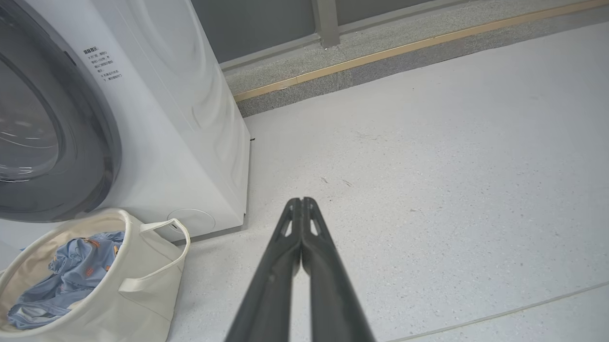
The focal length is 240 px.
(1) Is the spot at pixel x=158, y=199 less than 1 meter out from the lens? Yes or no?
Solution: Yes.
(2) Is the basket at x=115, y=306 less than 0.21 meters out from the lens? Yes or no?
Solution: No.
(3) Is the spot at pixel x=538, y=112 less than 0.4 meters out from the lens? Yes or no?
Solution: No.
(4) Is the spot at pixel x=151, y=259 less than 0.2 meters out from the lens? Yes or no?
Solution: No.
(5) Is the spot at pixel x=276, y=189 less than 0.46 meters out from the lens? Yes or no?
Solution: No.
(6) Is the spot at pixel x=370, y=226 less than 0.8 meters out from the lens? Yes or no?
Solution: Yes.
